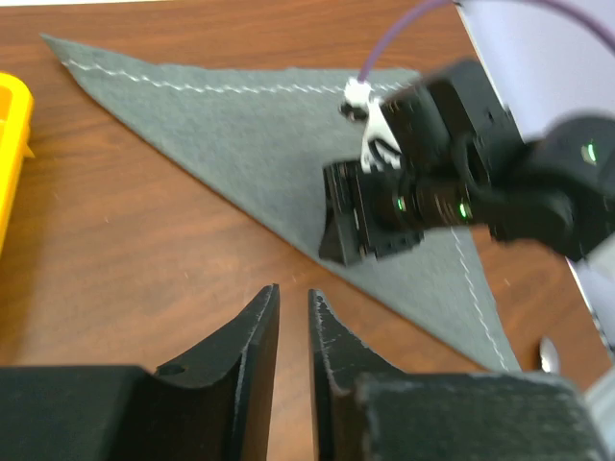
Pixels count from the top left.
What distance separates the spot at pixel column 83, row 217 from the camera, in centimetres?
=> 36.3 centimetres
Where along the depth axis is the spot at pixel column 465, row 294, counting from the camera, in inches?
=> 20.5 inches
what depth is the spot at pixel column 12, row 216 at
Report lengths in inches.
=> 13.4 inches
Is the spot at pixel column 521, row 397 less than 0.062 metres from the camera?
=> Yes
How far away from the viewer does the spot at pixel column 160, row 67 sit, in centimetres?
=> 41.8 centimetres
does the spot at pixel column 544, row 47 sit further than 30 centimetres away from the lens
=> Yes
